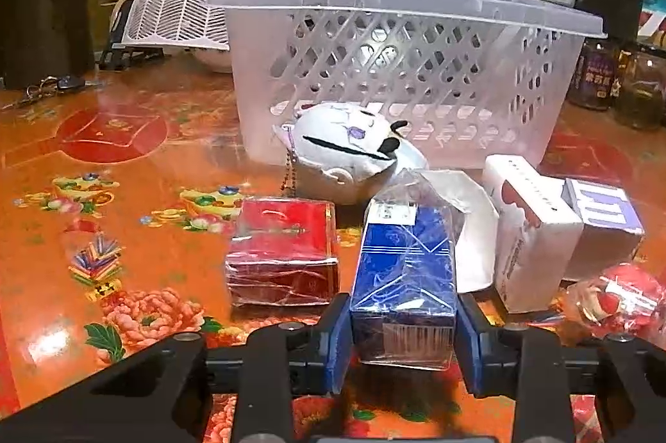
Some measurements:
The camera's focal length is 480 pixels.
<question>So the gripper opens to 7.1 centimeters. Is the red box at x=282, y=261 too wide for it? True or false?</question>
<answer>false</answer>
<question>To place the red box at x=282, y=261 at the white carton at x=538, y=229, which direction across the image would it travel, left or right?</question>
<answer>right</answer>
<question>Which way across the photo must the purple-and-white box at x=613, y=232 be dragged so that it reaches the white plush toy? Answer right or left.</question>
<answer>left</answer>
